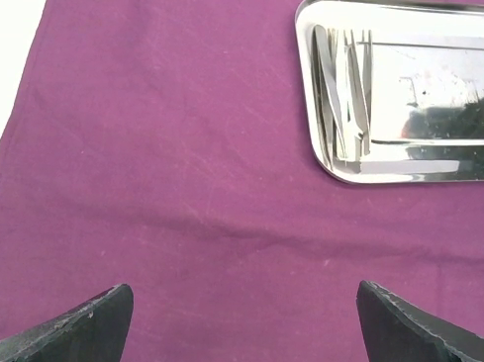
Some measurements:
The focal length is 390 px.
find the forward offset of the cloth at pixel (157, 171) from the fingertips along the approach axis
Give it in cm. Roughly is fine. Write numbers in words.
Answer:
twelve centimetres
Distance, please: fingertips to the tray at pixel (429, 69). Give it in cm. Roughly is fine. Write numbers in words.
Answer:
twenty-eight centimetres
sideways move needed to align with the cloth, in cm? Roughly is fine. Write numbers in words.
Answer:
left by six centimetres
